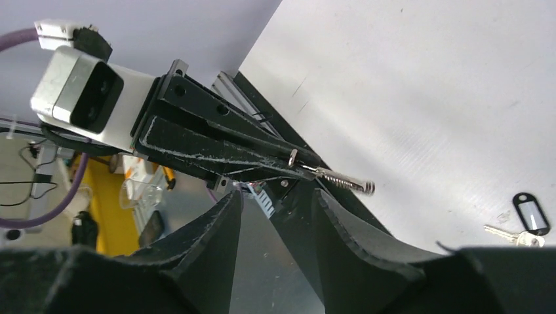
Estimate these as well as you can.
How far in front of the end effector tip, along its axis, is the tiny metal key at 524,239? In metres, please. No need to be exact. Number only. 0.05
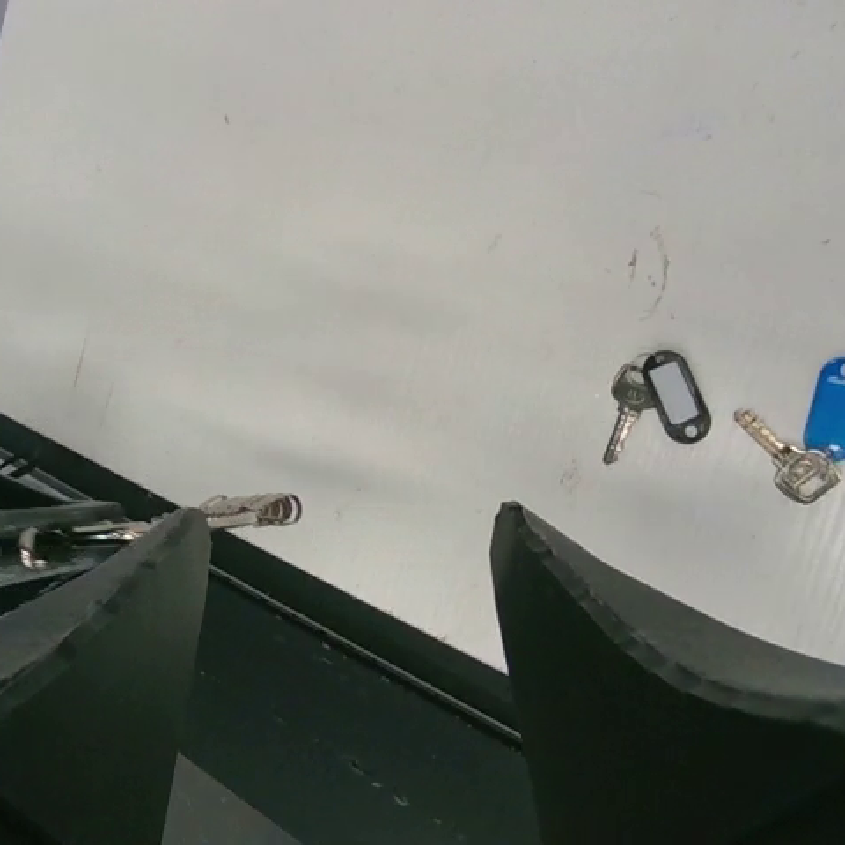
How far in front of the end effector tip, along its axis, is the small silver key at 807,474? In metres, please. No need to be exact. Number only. 0.12
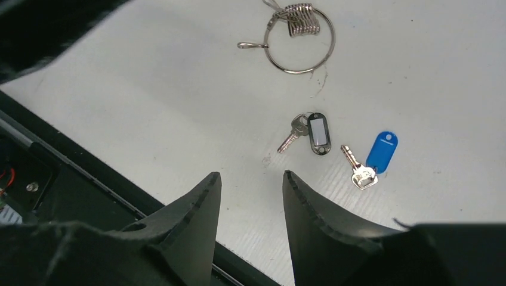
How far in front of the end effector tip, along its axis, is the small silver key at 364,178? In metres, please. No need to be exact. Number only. 0.07
